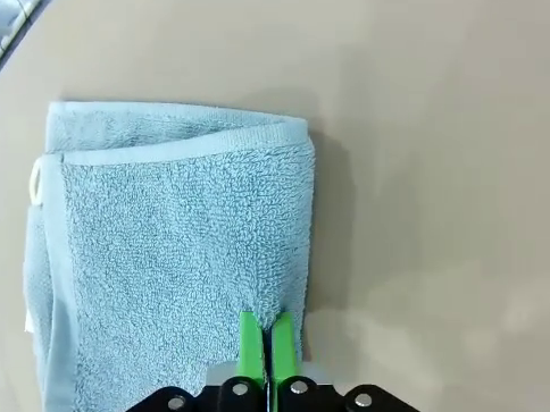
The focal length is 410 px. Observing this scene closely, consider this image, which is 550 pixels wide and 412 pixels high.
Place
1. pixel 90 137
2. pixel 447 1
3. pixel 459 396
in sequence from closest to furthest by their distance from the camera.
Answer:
1. pixel 447 1
2. pixel 459 396
3. pixel 90 137

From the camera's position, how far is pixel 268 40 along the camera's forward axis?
0.16 meters

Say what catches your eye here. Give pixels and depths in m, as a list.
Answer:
- pale blue-grey terry towel (173, 259): 0.171 m

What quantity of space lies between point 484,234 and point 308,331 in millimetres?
84

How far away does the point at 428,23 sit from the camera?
131 mm

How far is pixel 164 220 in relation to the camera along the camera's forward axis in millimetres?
170

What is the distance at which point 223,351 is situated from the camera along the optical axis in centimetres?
16.6

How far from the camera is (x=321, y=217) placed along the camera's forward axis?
16.1 cm

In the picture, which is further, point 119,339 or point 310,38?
point 119,339

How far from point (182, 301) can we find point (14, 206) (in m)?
0.18

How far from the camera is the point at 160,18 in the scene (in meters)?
0.18

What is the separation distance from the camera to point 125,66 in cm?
19.3

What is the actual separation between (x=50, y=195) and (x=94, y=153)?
43 millimetres

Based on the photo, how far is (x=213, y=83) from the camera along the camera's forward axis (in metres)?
0.17

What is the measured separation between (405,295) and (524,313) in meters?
0.05

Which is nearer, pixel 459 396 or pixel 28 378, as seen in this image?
pixel 459 396

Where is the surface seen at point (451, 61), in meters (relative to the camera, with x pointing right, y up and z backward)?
(0.062, 0.051, -0.130)

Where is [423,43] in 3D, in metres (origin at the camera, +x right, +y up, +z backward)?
(0.053, 0.058, -0.133)
